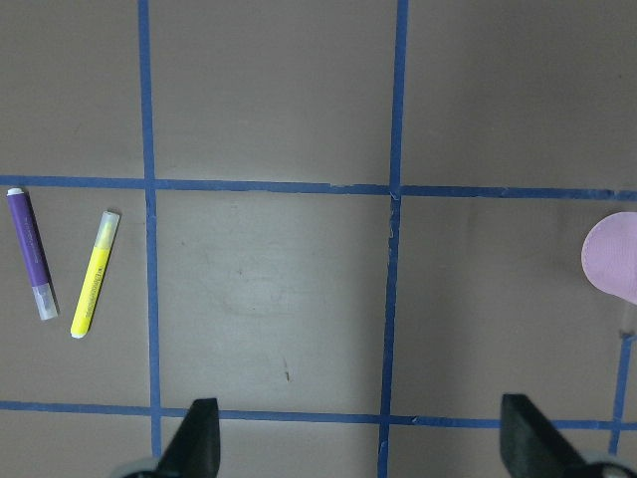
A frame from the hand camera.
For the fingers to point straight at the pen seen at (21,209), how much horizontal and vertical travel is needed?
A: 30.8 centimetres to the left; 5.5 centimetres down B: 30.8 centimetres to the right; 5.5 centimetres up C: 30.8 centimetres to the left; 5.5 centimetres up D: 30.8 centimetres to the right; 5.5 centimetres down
C
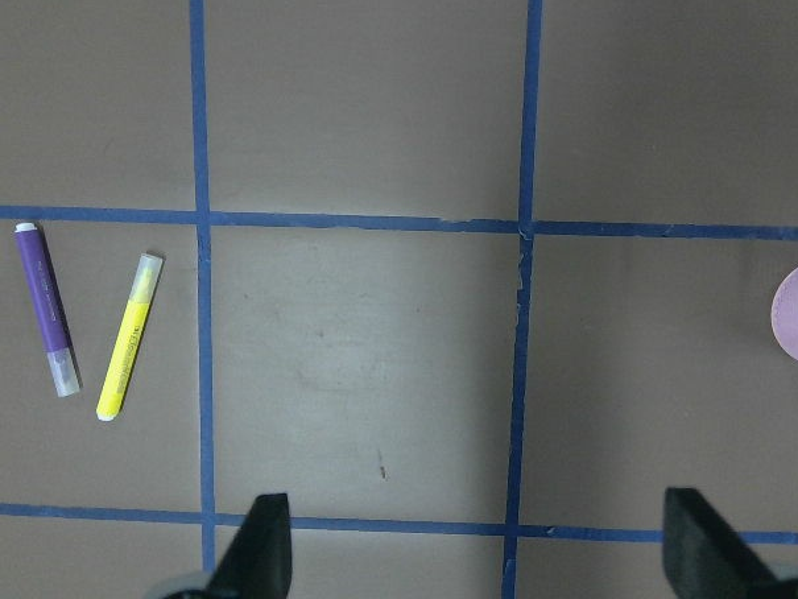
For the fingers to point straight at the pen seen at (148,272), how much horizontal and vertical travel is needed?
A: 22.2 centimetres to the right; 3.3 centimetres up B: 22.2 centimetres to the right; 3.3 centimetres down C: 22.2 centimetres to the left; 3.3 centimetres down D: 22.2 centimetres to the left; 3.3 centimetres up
D
